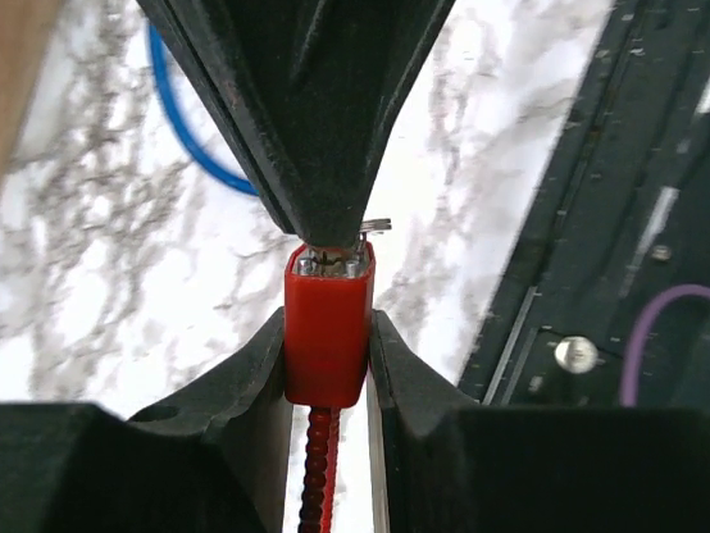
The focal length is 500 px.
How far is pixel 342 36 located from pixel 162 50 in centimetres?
41.5

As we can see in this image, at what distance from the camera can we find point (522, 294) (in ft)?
1.341

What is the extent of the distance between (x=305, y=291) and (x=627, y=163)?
36.5 centimetres

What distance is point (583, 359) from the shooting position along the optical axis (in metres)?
0.399

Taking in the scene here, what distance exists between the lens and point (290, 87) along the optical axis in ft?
0.273

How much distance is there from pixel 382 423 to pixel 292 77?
0.057 meters

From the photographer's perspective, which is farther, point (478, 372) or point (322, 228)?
point (478, 372)

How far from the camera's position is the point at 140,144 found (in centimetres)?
45.2

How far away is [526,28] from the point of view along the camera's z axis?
38.4 cm

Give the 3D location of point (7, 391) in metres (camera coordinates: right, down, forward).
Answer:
(-0.354, 0.127, 0.507)

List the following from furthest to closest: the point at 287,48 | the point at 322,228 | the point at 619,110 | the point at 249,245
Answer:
the point at 249,245 > the point at 619,110 > the point at 322,228 > the point at 287,48

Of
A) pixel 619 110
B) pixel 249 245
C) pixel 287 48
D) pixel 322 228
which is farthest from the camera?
pixel 249 245

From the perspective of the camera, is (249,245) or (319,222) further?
(249,245)

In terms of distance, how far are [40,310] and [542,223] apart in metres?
0.475

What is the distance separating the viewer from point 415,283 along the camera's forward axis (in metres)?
0.421

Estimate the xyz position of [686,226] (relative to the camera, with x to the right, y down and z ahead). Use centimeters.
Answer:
(25.1, -3.1, 37.7)

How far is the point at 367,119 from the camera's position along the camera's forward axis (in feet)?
0.310

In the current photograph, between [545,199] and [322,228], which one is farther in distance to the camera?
[545,199]

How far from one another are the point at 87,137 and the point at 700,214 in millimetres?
523

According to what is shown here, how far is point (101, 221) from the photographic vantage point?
1.534 feet

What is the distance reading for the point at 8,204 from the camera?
484 mm

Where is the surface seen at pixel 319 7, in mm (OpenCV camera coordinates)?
(-6, -42, 80)

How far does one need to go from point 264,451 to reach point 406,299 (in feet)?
1.095
